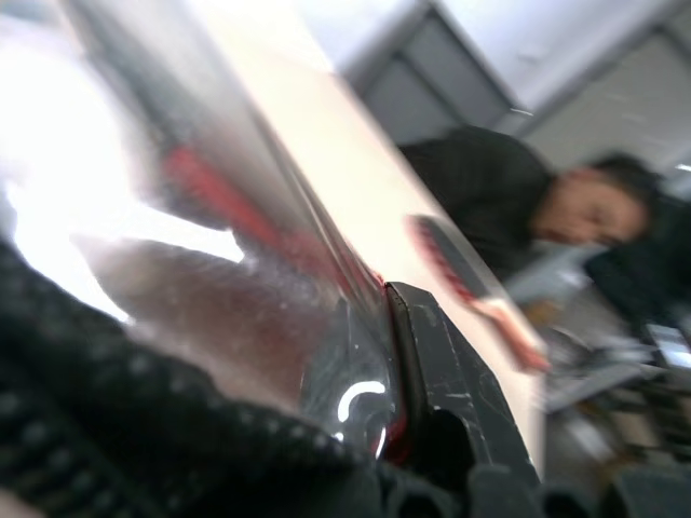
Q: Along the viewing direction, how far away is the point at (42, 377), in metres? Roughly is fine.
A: The point at (42, 377) sits about 0.06 m away.
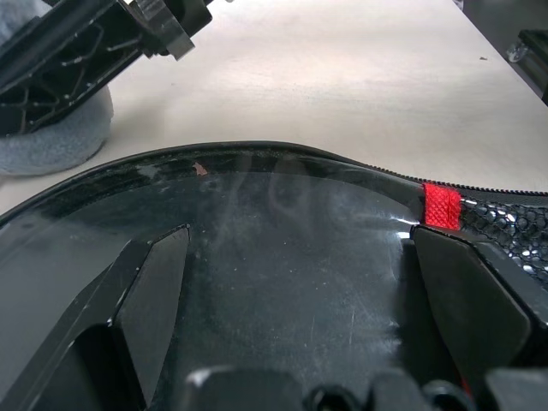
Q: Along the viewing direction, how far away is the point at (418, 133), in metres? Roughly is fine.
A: The point at (418, 133) sits about 0.16 m away.
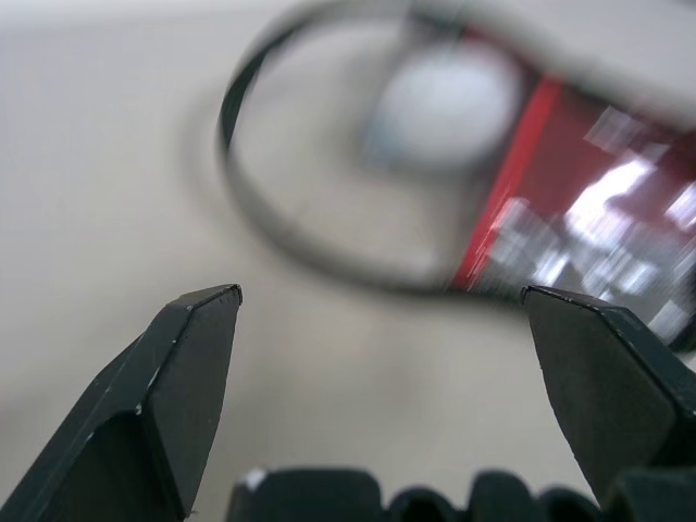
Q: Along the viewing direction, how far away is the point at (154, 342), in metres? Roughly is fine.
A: The point at (154, 342) sits about 0.07 m away.
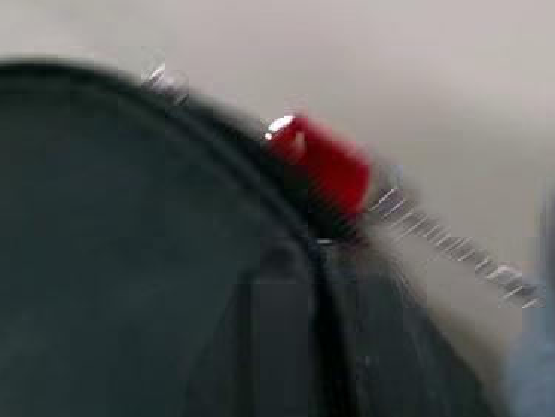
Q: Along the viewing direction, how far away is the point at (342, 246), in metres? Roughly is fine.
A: The point at (342, 246) sits about 0.09 m away.
